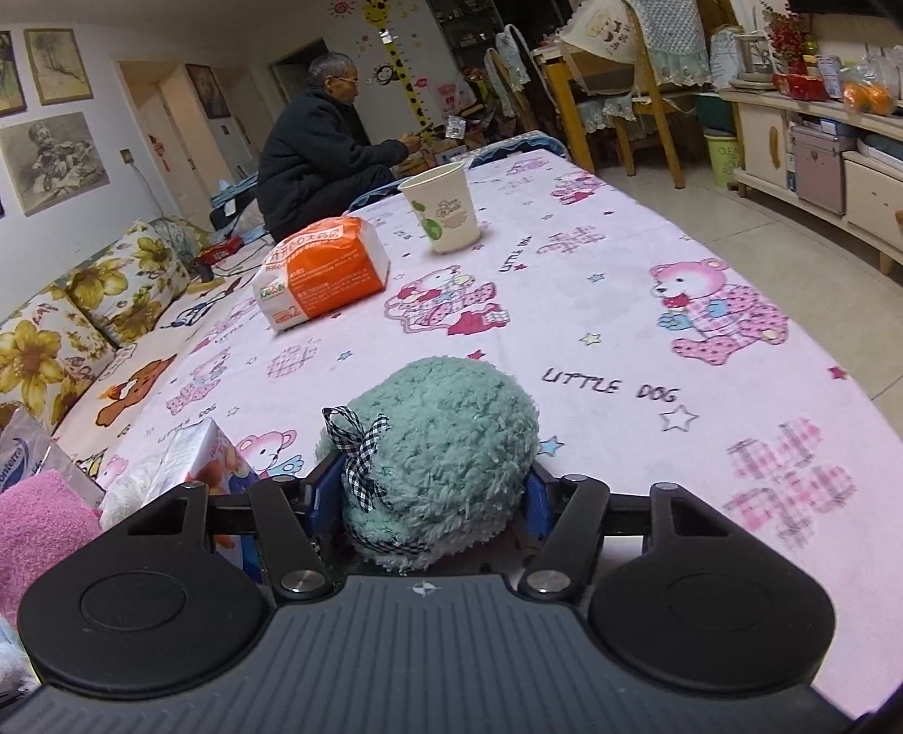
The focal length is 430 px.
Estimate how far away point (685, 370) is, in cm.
18.8
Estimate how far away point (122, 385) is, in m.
0.821
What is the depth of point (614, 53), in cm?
122.2
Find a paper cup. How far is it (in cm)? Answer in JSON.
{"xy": [437, 195], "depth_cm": 37.3}
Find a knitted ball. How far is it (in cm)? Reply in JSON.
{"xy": [456, 449], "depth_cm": 11.6}
